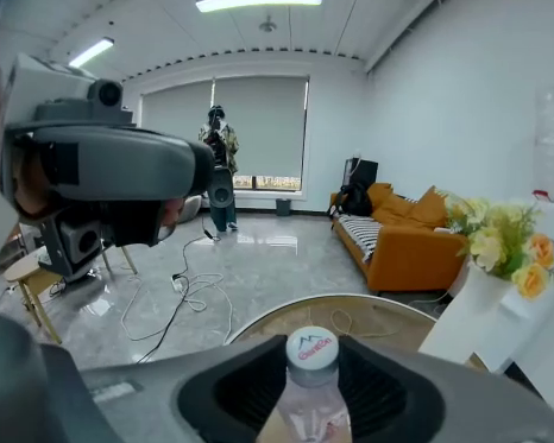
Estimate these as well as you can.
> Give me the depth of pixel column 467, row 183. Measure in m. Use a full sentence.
From the lens, pixel column 467, row 183 is about 0.82 m away.
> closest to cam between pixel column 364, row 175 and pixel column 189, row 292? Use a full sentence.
Looking at pixel column 364, row 175 and pixel column 189, row 292, what sits nearer the lens is pixel column 189, row 292.
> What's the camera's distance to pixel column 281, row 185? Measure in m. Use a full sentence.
From the viewpoint of this photo, pixel column 281, row 185 is 3.55 m away.
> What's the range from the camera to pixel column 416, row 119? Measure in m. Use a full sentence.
The distance from the camera to pixel column 416, row 119 is 1.43 m.
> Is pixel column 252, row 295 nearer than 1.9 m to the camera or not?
yep
